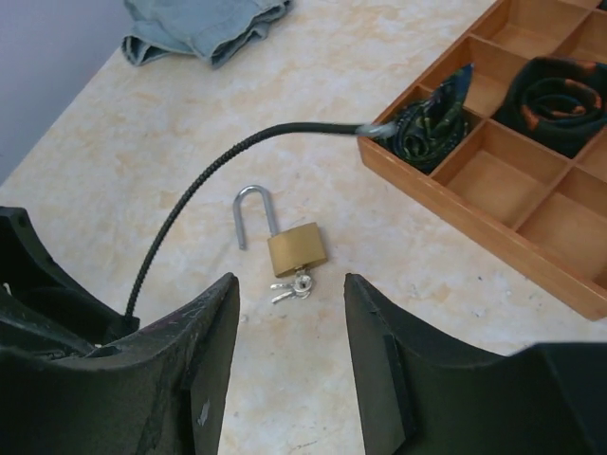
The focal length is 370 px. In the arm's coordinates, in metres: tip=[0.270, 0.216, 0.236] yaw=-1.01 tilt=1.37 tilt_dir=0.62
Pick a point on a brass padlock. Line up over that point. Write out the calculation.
Brass padlock: pixel (296, 248)
Where the gripper would land: (364, 363)
Gap right in the picture ≈ -0.060 m
Gap up in the picture ≈ 0.113 m
Picture right, in the arm's axes = (cos(yaw), sin(yaw)) = (cos(-1.01), sin(-1.01)) = (0.532, -0.847)
Picture up, in the arm's axes = (-sin(yaw), cos(yaw)) = (0.847, 0.532)
Move = gap right × picture right + gap up × picture up = -0.060 × (0.532, -0.847) + 0.113 × (0.847, 0.532) = (0.064, 0.111) m
New position = tip + move = (0.270, 0.216) + (0.064, 0.111) = (0.334, 0.327) m
Distance to move = √(0.064² + 0.111²) = 0.128 m
Lined up before moving (within 0.02 m)? 0.128 ≥ 0.02, so no
